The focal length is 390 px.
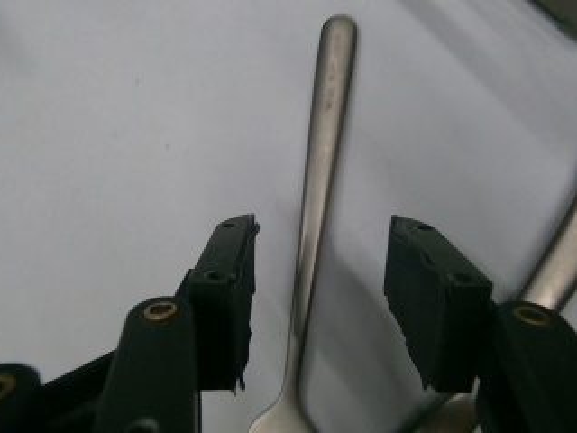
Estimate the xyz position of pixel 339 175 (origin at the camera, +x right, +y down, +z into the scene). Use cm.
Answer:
(1.7, -1.3, 12.9)

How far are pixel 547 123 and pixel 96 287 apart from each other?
157mm

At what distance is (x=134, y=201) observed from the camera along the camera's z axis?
0.450ft

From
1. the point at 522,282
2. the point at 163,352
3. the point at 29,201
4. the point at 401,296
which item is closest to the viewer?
the point at 163,352

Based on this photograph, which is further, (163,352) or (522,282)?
(522,282)

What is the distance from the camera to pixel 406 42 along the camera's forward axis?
13.7cm

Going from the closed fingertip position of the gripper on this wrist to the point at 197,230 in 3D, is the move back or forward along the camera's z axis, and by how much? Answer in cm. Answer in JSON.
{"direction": "forward", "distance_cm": 1.9}

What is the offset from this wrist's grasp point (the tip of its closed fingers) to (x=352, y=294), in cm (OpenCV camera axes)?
(1.2, 1.7, 0.8)

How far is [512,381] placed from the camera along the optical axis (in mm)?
57

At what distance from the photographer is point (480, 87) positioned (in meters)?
0.130

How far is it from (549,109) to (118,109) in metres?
0.149

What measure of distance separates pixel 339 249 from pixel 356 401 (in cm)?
4.4

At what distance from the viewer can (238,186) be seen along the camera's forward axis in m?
0.133

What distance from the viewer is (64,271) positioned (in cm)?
13.5

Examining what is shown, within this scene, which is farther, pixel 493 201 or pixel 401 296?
pixel 493 201

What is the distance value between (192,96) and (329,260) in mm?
78

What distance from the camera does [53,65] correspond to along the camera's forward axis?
0.155 m

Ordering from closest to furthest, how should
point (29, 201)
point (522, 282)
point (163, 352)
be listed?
point (163, 352), point (522, 282), point (29, 201)

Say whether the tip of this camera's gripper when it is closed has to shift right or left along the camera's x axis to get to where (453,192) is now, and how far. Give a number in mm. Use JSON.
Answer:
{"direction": "right", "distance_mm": 45}

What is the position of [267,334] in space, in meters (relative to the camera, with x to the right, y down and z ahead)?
(-0.006, 0.037, 0.121)

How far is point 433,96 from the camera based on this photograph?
0.131m

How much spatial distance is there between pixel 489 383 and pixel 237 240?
2.15 inches

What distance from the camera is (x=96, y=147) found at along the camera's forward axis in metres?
0.144

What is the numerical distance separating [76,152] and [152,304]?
0.101 meters

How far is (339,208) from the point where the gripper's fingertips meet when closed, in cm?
2.0

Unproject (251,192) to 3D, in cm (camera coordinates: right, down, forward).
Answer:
(-1.3, -0.8, 13.2)
